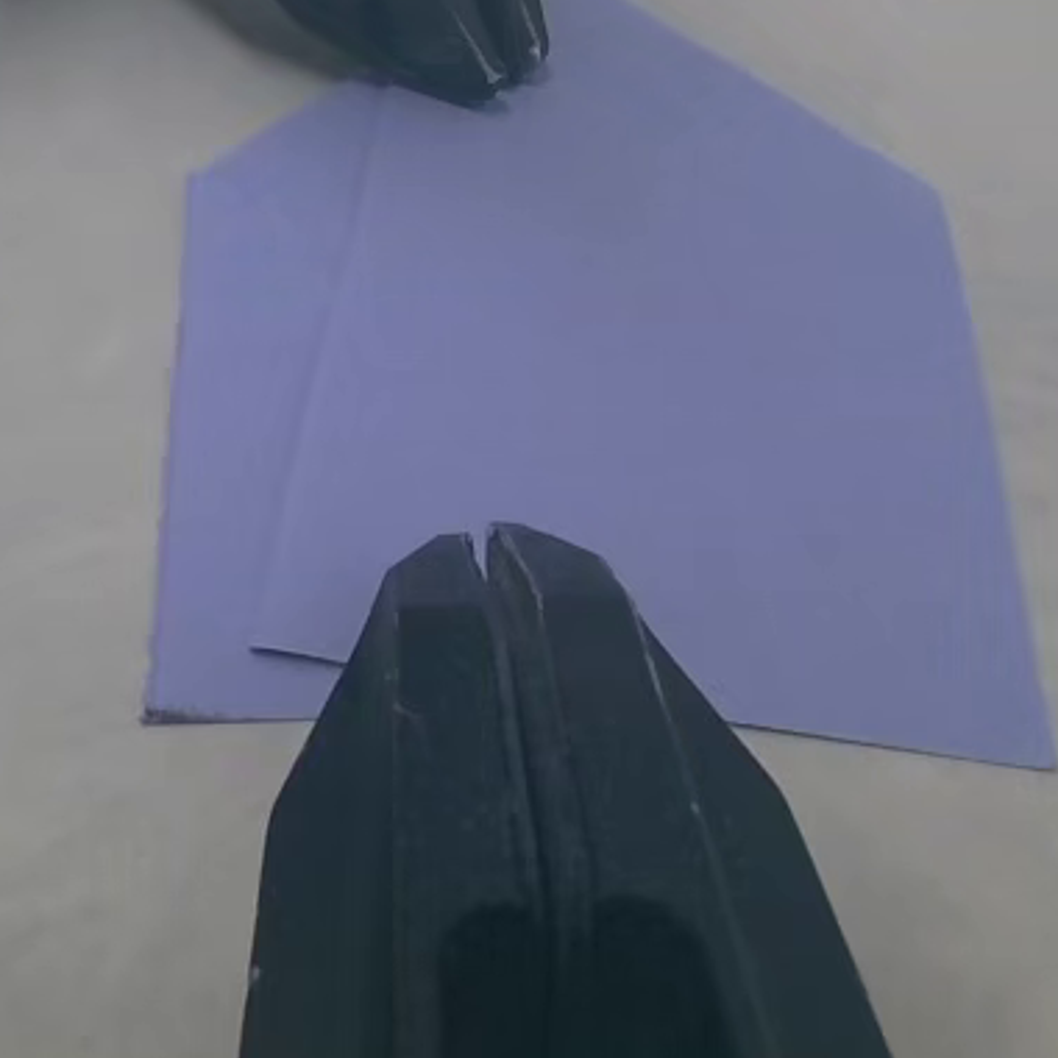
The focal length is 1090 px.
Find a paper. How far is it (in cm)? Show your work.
Position in the image: (650, 318)
Opposite edges: (338, 292), (982, 393)
Size in the image = √((982 - 338)² + (393 - 292)²) = 652 px
Actual size ≈ 8.0 cm
Distance from the camera = focal length · actual size / size in the image = 1090 · 8.0 / 652 = 13.4 cm
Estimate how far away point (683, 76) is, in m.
0.159
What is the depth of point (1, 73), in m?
0.139
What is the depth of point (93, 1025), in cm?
8.5
